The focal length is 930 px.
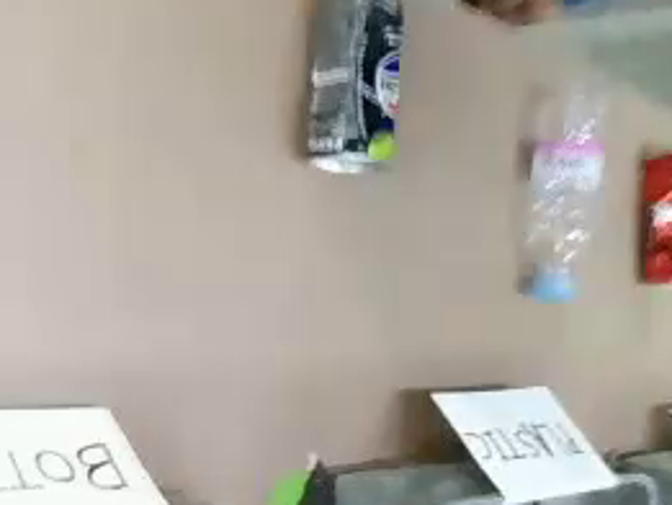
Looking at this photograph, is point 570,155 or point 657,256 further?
point 657,256

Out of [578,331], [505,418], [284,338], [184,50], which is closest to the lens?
[184,50]

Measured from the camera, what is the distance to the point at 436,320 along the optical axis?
67.0 centimetres

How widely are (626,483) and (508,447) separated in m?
0.12

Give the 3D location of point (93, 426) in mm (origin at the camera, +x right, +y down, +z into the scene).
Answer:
(-129, 89, 475)

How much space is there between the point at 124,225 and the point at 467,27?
322mm

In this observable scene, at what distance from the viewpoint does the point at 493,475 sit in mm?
579

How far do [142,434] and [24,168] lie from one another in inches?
6.31

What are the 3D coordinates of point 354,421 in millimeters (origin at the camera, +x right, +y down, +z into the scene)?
(10, 113, 620)

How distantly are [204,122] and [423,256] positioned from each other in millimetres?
199

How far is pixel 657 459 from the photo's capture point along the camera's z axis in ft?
2.64

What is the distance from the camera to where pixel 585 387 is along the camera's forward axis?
791 millimetres

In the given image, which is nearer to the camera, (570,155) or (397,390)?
(397,390)

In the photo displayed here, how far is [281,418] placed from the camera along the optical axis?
1.910 ft

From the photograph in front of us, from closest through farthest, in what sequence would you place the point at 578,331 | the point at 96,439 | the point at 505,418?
1. the point at 96,439
2. the point at 505,418
3. the point at 578,331

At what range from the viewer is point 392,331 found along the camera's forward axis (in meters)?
0.64

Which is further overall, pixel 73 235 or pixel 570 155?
pixel 570 155

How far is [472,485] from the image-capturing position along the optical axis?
57.5 cm

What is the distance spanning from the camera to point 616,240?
825 millimetres

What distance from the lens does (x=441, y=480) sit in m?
0.58

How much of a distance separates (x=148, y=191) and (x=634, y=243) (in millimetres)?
501

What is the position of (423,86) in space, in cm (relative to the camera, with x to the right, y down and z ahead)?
(6.1, -12.0, 66.4)

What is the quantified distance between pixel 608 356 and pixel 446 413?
0.27 metres
